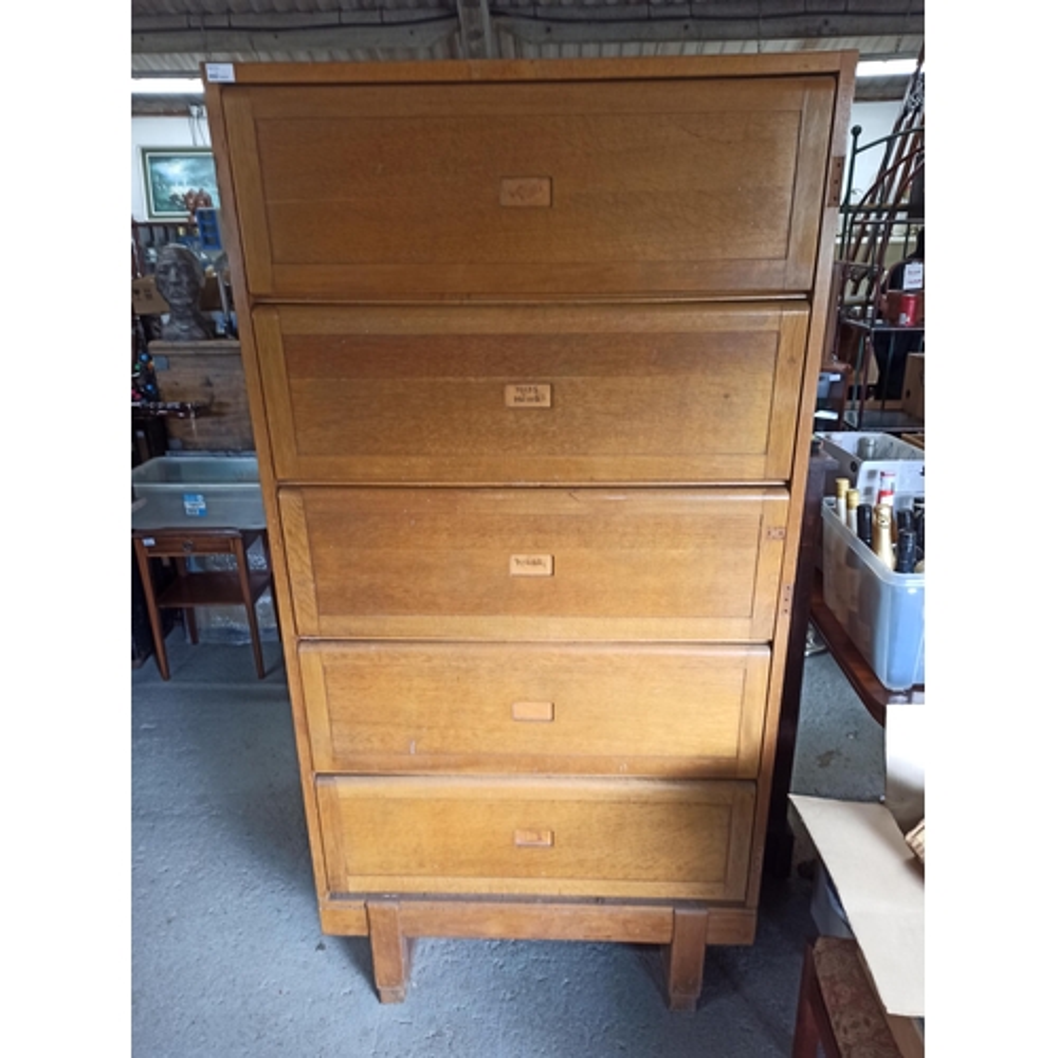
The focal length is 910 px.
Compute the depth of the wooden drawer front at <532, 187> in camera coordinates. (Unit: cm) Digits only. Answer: 132.5
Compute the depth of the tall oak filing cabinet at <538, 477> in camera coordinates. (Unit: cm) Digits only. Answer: 147.4
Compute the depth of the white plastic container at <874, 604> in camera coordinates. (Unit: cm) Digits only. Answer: 163.7
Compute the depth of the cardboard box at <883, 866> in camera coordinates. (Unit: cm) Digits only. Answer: 138.7
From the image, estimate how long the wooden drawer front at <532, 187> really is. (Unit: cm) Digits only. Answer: 85.7
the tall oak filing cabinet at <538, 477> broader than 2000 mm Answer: nope
